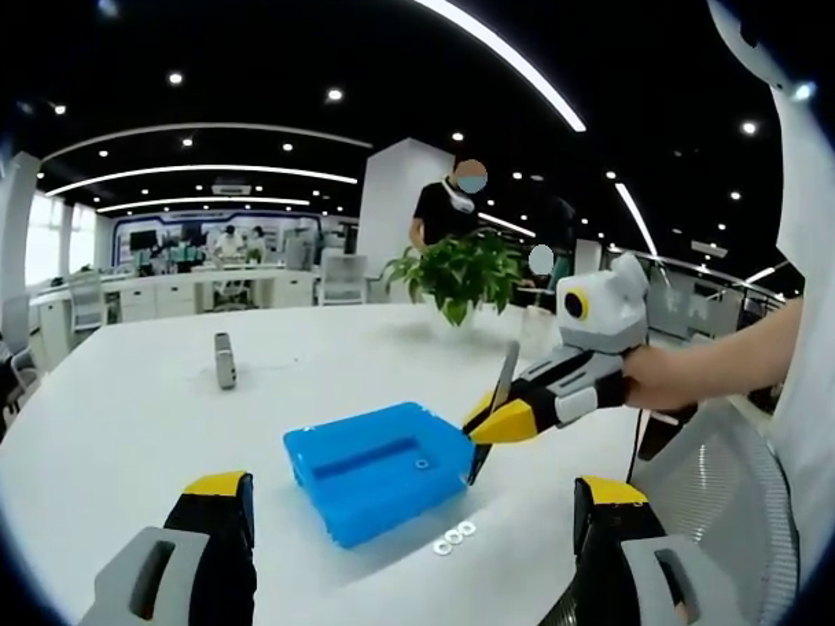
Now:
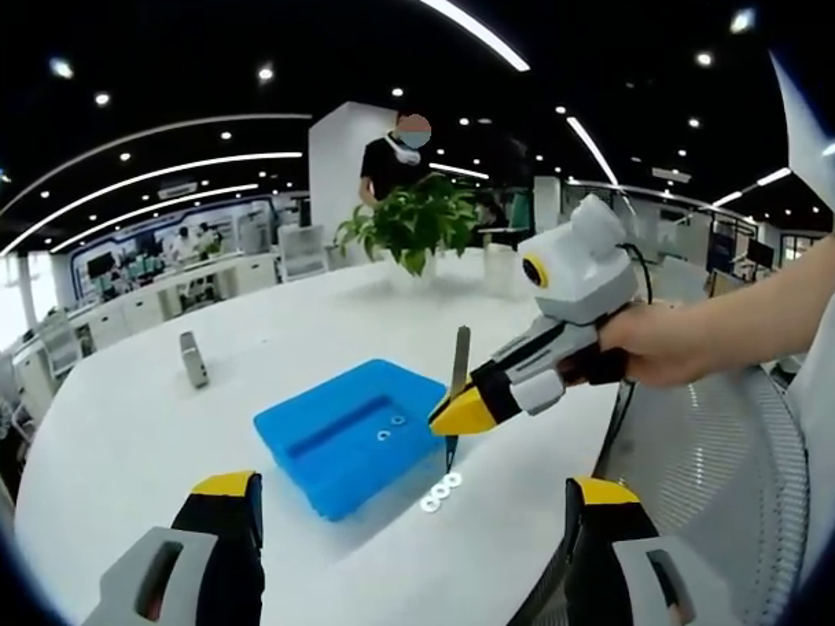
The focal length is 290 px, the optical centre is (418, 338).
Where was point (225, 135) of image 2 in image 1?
[287, 146]
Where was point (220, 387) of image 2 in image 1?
[247, 394]
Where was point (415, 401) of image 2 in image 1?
[440, 448]
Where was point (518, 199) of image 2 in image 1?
[560, 262]
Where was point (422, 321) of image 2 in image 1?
[455, 372]
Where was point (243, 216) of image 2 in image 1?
[290, 229]
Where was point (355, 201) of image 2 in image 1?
[405, 241]
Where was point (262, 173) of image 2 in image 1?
[316, 192]
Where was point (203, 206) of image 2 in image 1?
[253, 211]
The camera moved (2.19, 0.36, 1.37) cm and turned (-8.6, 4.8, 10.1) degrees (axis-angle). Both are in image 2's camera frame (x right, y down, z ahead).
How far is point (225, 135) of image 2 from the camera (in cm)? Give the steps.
Same point in image 1: (287, 146)
Lens distortion: too large to triangulate
Depth ≈ 244.9 cm
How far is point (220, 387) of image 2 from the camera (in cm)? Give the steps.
Same point in image 1: (247, 394)
Lens distortion: too large to triangulate
Depth ≈ 37.8 cm
